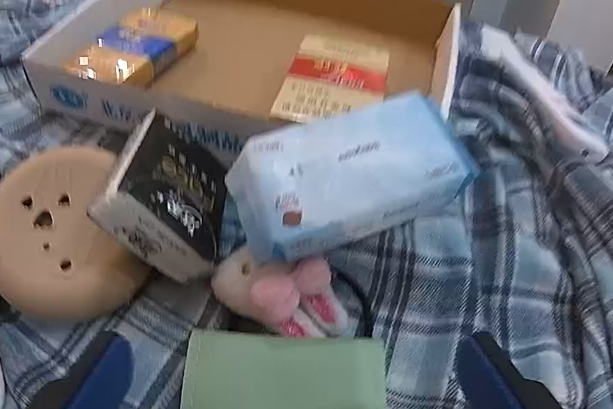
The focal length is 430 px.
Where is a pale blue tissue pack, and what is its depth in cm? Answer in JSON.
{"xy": [320, 186], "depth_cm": 14.1}
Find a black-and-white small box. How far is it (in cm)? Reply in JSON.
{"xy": [160, 201], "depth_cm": 14.6}
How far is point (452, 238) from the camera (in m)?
0.185
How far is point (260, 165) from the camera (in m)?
0.147
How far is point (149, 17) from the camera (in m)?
0.272
